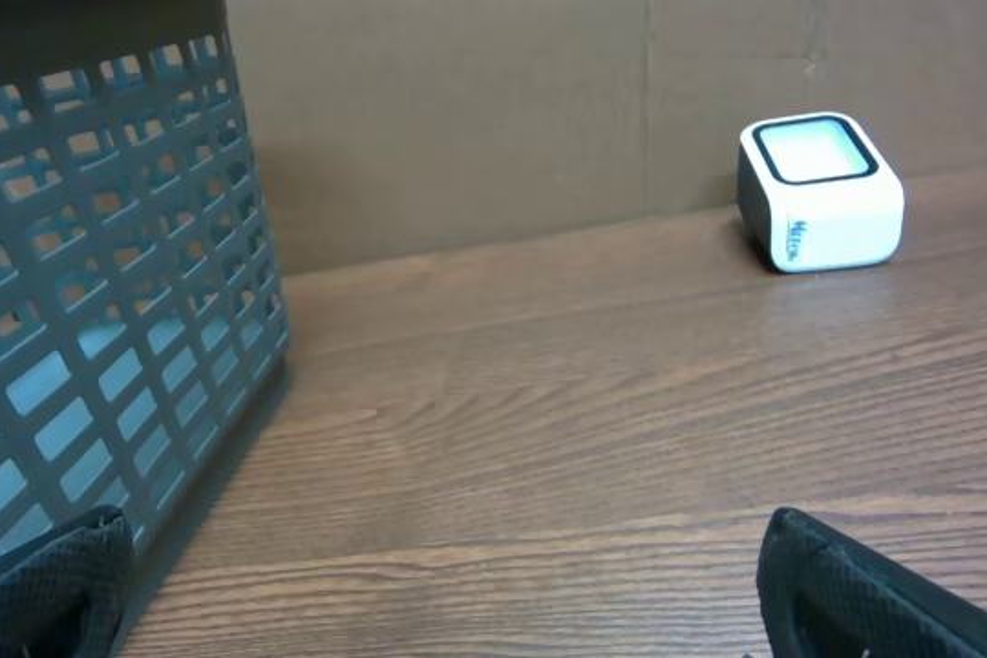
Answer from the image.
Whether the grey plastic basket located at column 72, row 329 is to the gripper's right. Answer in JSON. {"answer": false}
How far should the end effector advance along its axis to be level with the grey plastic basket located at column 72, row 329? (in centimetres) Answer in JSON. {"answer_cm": 14.1}
